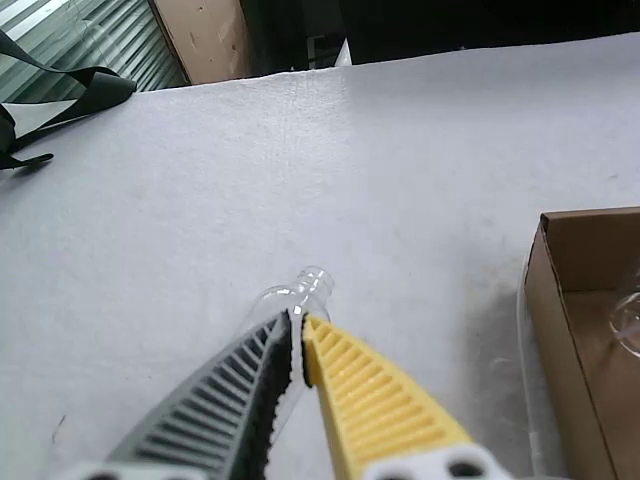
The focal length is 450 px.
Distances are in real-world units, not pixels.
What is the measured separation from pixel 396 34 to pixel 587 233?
1.377 feet

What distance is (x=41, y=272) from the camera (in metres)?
0.309

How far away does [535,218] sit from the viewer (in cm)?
27.2

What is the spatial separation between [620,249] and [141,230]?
290 millimetres

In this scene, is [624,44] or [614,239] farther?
[624,44]

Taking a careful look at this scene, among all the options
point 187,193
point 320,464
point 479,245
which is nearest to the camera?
point 320,464

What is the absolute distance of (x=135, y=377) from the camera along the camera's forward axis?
238mm

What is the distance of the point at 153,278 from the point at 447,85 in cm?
28.8

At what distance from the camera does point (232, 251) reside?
29.2cm

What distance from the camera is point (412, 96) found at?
389 mm

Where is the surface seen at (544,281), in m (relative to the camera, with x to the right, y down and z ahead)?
(0.097, 0.017, 0.197)

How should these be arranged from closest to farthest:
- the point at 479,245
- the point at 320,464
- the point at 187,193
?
the point at 320,464
the point at 479,245
the point at 187,193

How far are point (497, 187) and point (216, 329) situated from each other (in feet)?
0.649

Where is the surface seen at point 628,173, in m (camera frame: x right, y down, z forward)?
(0.195, -0.044, 0.285)

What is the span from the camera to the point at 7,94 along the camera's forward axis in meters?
0.678

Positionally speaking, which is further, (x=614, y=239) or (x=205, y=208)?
(x=205, y=208)

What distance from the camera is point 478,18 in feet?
1.647

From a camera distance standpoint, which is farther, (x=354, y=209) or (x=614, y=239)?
(x=354, y=209)

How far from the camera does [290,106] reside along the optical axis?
0.412 metres

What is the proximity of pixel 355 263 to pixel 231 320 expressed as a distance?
0.079m

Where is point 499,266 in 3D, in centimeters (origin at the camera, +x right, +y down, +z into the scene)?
(10.0, 1.3, 25.1)

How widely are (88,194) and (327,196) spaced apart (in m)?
0.201

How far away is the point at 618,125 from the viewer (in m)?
0.319
